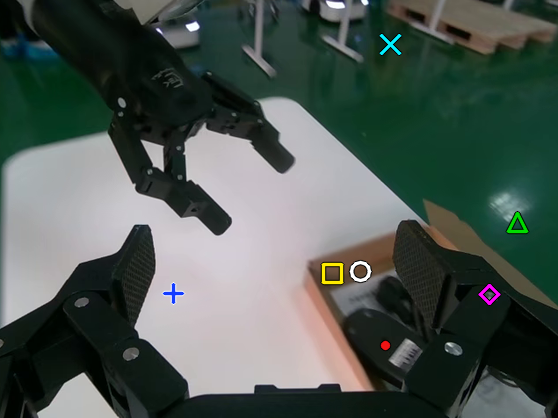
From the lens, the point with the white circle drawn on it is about 502 mm away.
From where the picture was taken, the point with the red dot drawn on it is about 414 mm away.
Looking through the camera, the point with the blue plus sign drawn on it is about 472 mm away.
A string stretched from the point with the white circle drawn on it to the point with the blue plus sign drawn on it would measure 240 mm.
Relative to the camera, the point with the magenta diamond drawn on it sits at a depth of 103 mm.
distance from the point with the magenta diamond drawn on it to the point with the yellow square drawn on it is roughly 387 mm
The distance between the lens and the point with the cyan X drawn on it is 3002 mm.
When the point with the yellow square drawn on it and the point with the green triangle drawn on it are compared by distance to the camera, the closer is the point with the yellow square drawn on it.
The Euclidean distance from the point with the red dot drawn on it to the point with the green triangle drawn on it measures 1489 mm.
